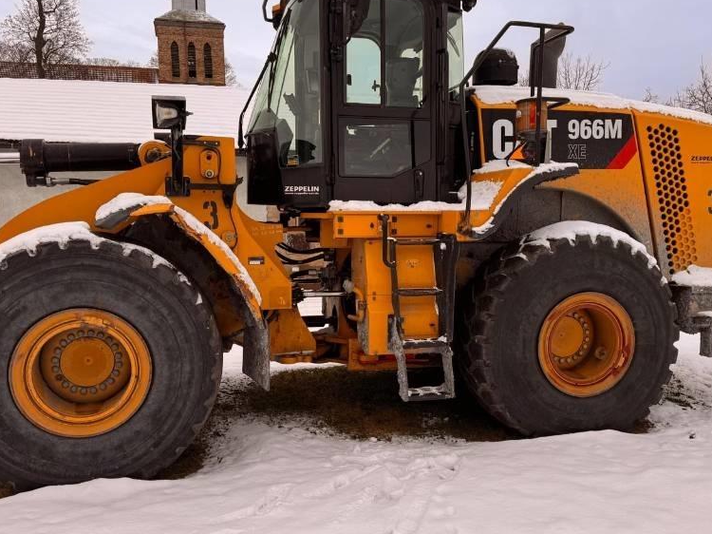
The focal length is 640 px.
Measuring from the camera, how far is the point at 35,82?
50.6 ft

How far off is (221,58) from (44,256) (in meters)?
34.1

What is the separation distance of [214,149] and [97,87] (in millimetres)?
13448

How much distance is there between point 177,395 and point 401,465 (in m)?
1.28

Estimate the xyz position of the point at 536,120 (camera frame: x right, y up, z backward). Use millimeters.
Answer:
(1088, 882, -3800)

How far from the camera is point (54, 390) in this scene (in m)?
3.44

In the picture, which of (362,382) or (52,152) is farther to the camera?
(362,382)

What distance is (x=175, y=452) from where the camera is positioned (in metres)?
3.41

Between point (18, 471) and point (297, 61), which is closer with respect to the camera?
point (18, 471)

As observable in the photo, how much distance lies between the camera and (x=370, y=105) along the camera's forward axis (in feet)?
12.8

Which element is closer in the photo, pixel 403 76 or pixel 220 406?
pixel 403 76

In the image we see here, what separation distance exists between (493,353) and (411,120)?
1.53 m

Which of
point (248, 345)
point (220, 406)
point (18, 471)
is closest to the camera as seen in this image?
point (18, 471)

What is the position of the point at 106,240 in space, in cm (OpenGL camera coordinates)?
(-129, 14, -335)

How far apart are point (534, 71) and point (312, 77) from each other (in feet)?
4.36

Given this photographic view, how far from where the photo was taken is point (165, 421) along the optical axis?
3.38 m

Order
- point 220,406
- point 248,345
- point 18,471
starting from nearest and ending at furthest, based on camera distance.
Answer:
point 18,471 < point 248,345 < point 220,406

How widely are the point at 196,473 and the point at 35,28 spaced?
96.0 feet

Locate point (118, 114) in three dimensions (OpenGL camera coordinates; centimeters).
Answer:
(-509, 326, -1386)

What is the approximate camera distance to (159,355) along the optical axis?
339 centimetres

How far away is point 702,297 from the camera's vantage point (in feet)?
14.5

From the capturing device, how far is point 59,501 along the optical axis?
3049 mm

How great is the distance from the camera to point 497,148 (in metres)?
4.29
